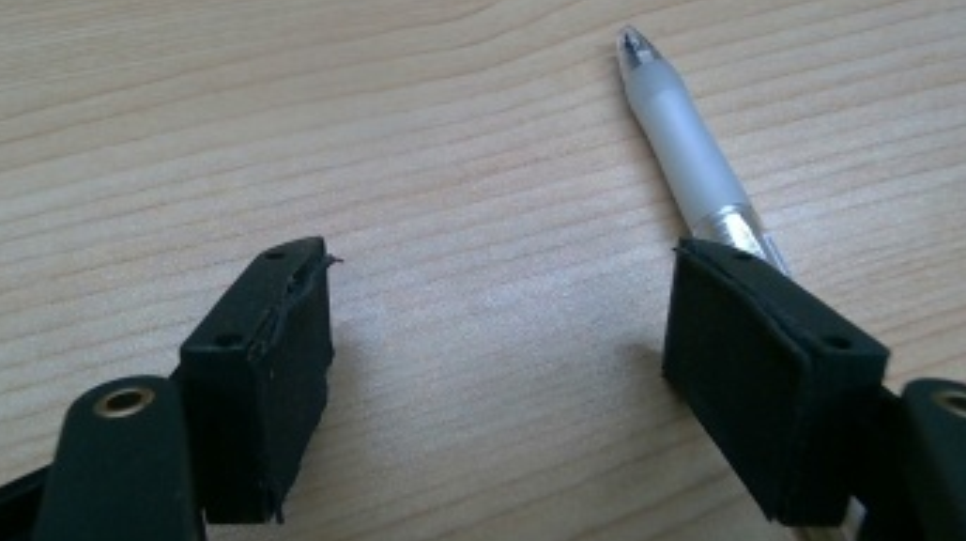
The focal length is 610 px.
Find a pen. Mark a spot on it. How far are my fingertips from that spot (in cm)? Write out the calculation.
Where the fingertips would meet: at (491, 288), depth ≈ 11.4 cm
Pen: at (713, 207), depth ≈ 11.2 cm
Ahead = object depth - fingertip depth = 11.2 - 11.4 = -0.2 cm
Right of the fingertips ≈ 4.1 cm
Down from the fingertips ≈ -1.5 cm
Total distance = sqrt(ahead^2 + right^2 + down^2) = sqrt((-0.2)^2 + 4.1^2 + (-1.5)^2) = 4.4 cm
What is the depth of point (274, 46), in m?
0.15
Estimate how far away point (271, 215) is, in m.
0.12
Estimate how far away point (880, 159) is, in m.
0.13
